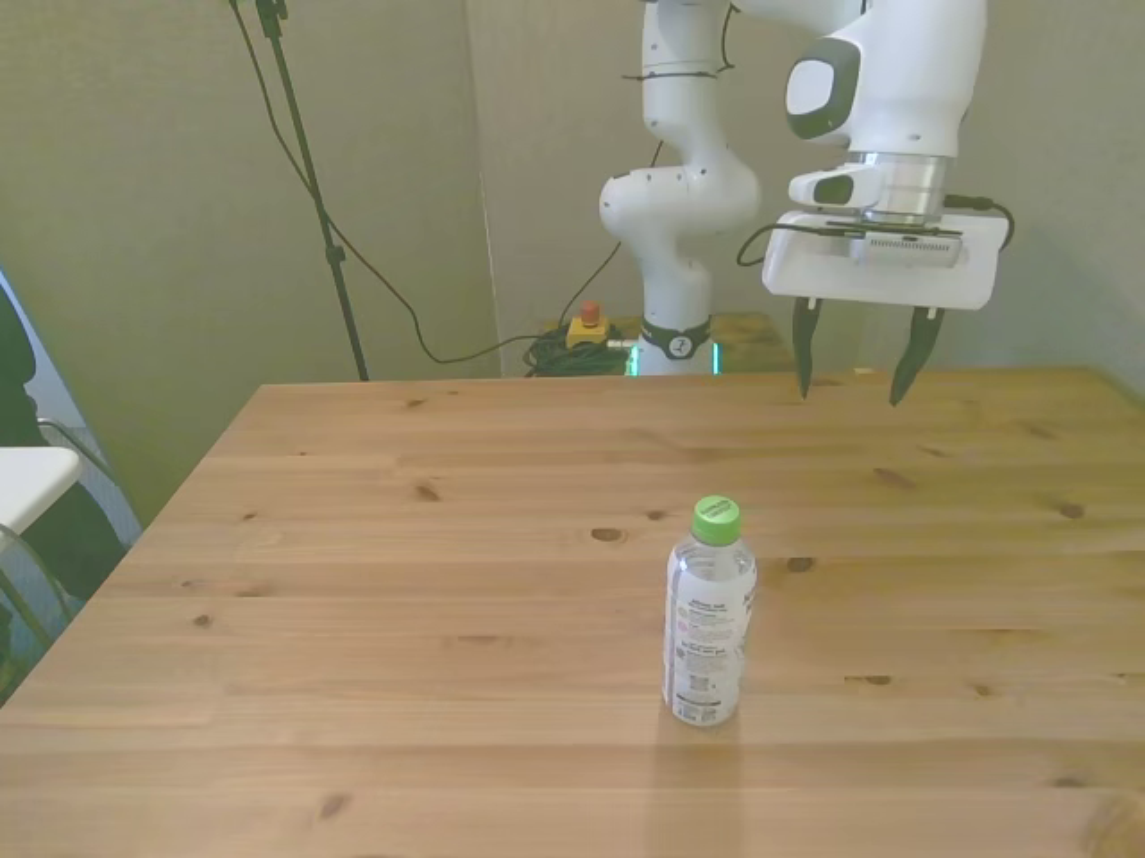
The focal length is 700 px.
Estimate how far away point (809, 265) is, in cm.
62.5
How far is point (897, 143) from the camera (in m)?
0.561
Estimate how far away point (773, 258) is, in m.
0.624
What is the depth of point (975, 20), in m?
0.527
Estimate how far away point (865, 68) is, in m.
0.575
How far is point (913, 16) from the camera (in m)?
0.532
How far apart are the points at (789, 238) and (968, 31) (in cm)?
19.2
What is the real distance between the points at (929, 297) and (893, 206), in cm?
9.7
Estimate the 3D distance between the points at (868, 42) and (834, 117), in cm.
5.9
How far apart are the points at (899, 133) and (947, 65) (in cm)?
5.4
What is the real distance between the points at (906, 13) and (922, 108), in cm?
7.1
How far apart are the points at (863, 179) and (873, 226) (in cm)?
4.3
